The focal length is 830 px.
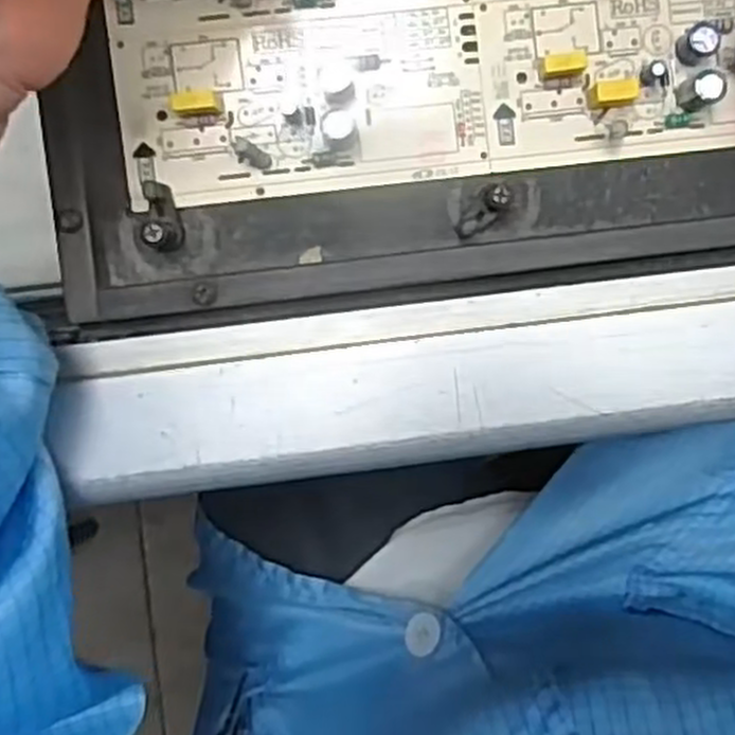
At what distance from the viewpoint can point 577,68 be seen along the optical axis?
0.762 feet

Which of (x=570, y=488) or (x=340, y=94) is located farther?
(x=570, y=488)

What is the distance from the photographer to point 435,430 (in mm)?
246

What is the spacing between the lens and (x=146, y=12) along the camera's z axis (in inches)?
9.67

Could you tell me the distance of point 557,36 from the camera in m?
0.239

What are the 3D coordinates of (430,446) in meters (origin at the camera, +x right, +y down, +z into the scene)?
(0.020, 0.022, 0.248)

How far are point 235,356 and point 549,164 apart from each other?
0.111 meters

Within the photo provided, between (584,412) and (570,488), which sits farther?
(570,488)

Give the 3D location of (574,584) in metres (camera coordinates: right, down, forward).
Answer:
(0.106, 0.107, 0.418)

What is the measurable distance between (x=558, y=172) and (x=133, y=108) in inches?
5.09

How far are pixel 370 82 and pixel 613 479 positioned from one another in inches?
10.82

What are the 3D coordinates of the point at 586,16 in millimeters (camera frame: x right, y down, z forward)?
(67, -108, 238)

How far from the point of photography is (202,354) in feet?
0.826

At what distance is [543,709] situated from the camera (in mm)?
259

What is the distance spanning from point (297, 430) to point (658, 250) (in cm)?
12.1

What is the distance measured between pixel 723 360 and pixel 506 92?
105mm

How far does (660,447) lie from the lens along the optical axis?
1.433 feet

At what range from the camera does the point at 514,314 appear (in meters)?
0.244

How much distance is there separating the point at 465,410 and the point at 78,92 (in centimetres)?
14.6

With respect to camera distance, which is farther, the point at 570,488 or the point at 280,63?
the point at 570,488

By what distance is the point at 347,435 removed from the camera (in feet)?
0.812
